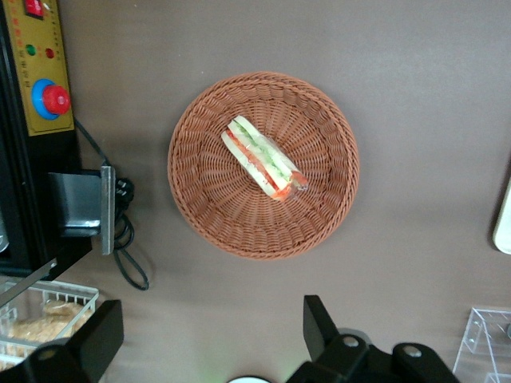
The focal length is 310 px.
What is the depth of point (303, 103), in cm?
45.5
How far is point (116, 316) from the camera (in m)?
0.136
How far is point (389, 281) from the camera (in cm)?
57.2
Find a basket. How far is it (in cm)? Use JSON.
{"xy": [220, 201], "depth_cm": 53.8}
